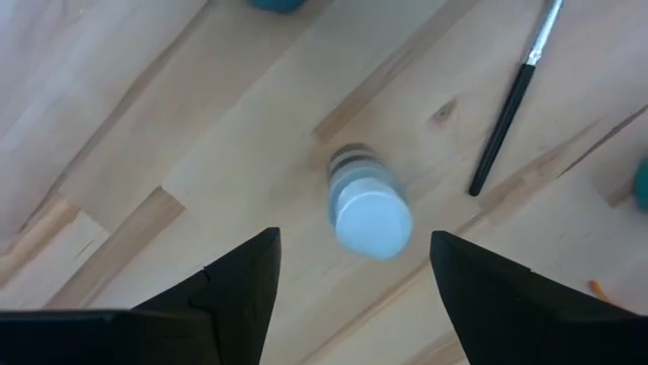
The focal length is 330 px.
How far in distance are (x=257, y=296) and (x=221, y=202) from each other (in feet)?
0.475

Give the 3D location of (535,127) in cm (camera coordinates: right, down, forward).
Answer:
(13.0, -3.7, 20.4)

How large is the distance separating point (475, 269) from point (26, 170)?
26.8 centimetres

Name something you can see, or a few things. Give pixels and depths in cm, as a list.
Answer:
- white-capped bottle [367,206]: 11.4 cm

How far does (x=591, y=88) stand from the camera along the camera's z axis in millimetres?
197

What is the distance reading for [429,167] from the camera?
0.210m

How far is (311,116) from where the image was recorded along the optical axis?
0.202 metres

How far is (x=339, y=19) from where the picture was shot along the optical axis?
0.188m

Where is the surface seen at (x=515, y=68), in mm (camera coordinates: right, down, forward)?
(113, -70, 194)

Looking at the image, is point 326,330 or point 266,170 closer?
point 266,170

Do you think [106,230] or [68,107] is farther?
[106,230]

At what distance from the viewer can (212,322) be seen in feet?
0.192

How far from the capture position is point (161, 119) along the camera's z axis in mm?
203

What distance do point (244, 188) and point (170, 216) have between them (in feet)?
0.180

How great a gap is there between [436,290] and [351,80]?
0.513 feet

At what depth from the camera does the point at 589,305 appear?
0.197 feet

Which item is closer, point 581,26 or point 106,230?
point 581,26

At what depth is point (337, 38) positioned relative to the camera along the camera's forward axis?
7.50 inches
